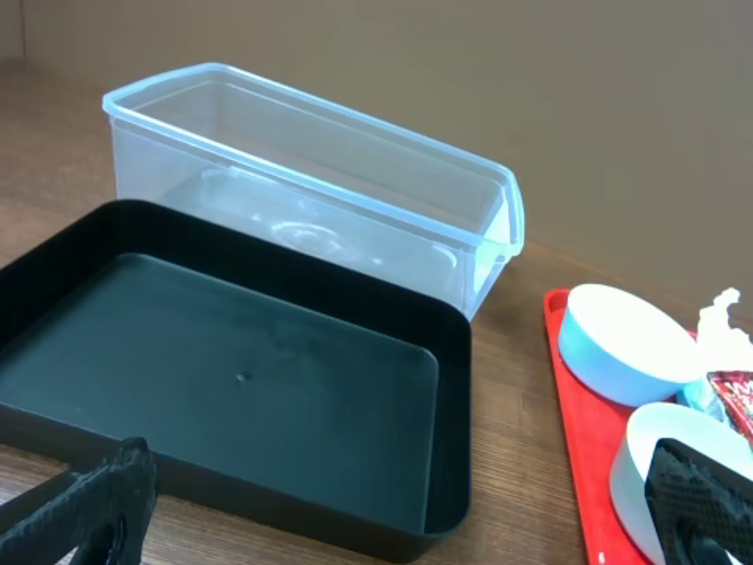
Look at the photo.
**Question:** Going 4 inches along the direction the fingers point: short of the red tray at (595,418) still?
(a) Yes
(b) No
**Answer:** (a)

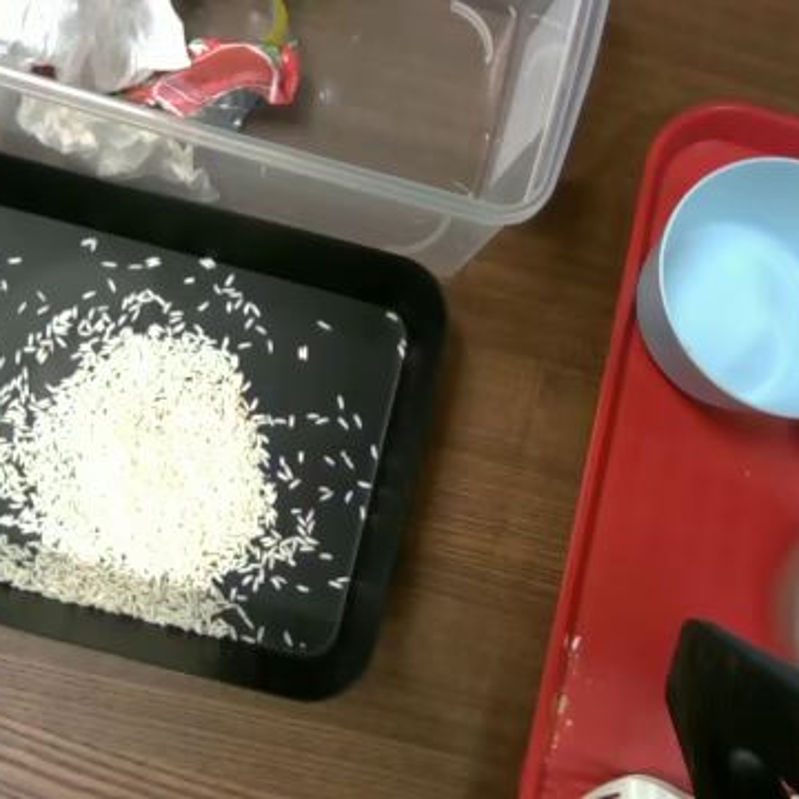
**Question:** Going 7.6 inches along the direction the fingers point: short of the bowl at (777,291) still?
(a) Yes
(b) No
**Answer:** (a)

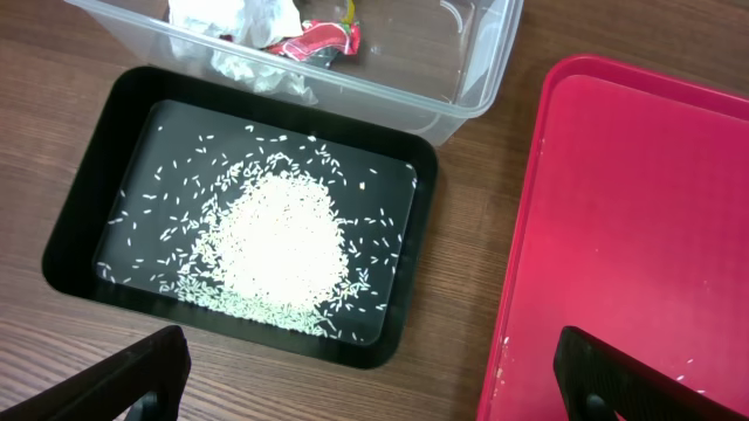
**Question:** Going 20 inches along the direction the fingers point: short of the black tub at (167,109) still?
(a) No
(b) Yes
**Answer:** (a)

